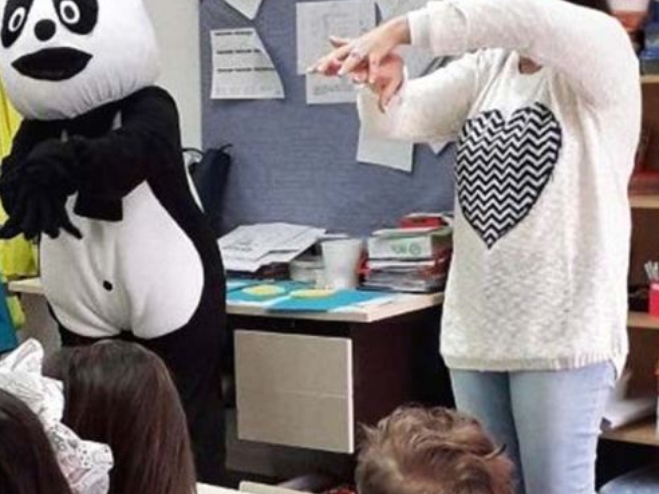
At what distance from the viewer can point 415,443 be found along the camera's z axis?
142 cm

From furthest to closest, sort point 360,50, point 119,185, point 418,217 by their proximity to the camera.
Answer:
point 418,217 → point 119,185 → point 360,50

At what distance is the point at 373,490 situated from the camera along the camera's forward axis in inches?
55.9

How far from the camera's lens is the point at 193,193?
10.1ft

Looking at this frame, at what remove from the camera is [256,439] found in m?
3.38

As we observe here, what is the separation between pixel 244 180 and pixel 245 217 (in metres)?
0.11

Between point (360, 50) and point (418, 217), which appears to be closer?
point (360, 50)

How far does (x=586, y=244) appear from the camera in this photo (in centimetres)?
208

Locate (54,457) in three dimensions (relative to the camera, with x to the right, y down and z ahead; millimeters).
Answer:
(-257, 197, 1247)

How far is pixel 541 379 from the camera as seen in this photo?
6.76 ft

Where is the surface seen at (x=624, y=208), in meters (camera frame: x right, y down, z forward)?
(0.46, -0.06, 2.14)

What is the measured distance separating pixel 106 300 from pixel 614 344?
4.11 feet

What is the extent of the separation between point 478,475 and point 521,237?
0.73m

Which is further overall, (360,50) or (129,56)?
(129,56)

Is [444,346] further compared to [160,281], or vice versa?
[160,281]

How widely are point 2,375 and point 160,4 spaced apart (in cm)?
286

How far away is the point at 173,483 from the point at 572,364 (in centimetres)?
75

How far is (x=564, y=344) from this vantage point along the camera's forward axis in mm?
2051

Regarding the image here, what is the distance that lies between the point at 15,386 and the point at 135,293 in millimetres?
1511

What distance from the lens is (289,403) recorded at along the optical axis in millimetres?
3281

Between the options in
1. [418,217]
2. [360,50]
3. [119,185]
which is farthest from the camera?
[418,217]

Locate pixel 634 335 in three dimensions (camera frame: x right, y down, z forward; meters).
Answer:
(0.79, 0.23, 3.53)

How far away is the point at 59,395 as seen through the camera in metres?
1.41
